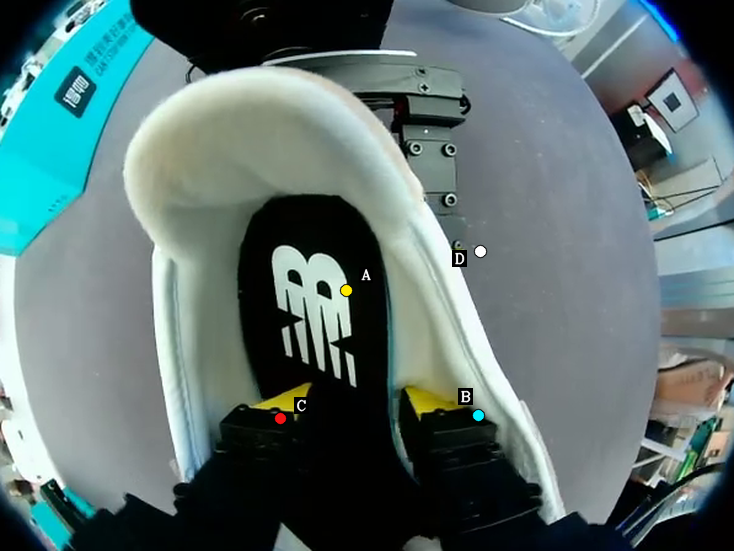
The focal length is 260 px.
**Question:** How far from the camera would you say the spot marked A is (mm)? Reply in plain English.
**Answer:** 95 millimeters, roughly.

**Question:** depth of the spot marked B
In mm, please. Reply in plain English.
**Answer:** About 66 millimeters from the camera.

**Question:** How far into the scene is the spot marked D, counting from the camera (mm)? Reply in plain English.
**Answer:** Around 147 millimeters.

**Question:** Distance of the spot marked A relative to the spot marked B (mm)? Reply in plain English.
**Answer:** Best guess: 63 millimeters.

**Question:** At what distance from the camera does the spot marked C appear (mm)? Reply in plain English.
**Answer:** The spot marked C sits about 70 millimeters away.

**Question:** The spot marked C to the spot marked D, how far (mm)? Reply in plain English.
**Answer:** Close to 137 millimeters.

